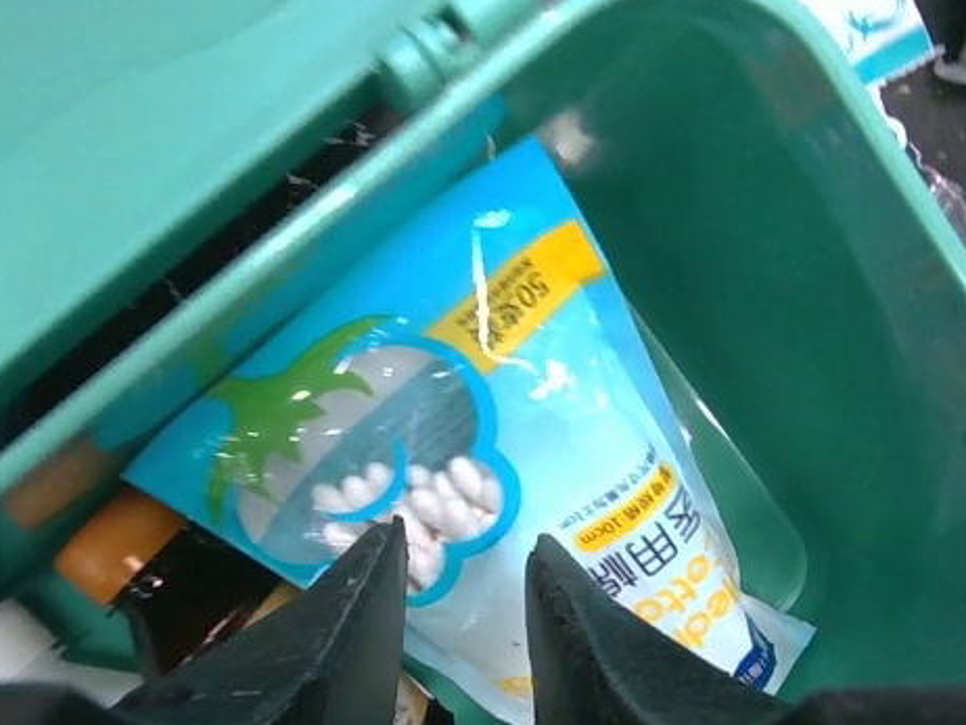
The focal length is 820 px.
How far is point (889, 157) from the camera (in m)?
0.098
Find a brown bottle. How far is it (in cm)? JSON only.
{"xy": [187, 590], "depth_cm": 18.5}
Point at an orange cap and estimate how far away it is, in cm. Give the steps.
Location: (122, 538)
Edge pixels: (92, 517), (143, 566)
Size in the image = sqrt((143 - 92)**2 + (566 - 517)**2) = 71 px
Real size ~ 1.6 cm
Depth = focal length * real size / size in the image = 820 * 1.6 / 71 = 18.5 cm
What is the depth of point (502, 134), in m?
0.127
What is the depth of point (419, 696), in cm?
20.1
